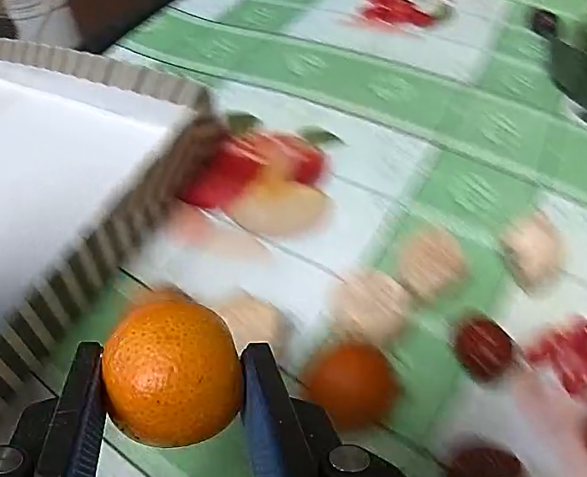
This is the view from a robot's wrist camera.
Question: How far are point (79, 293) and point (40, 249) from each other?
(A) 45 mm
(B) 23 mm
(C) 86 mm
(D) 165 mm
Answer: (A)

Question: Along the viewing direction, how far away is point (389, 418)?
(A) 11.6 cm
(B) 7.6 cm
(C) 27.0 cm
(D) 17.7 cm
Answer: (D)

